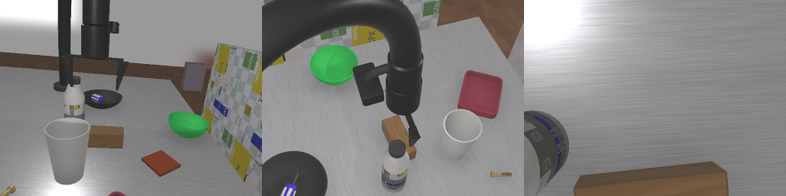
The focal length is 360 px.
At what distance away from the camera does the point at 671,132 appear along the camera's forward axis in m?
0.25

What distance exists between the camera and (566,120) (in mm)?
240

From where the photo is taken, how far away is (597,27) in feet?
0.79

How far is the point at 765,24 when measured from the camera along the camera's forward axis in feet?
0.82

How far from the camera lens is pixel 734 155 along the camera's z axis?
0.25m
